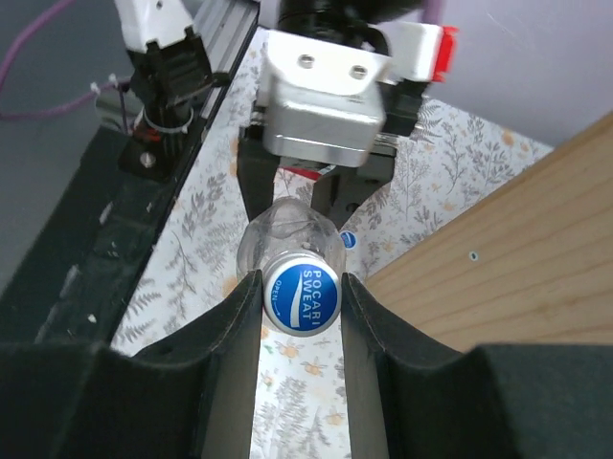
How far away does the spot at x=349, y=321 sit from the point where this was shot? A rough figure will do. It's roughly 12 cm from the lens.
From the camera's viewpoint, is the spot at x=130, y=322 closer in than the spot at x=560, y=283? no
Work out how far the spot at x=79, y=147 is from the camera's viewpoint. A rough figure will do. About 49 cm from the camera.
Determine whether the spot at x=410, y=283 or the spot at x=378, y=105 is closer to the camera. Should be the spot at x=378, y=105.
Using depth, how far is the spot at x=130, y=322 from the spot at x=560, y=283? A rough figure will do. Straight line: 42 cm.
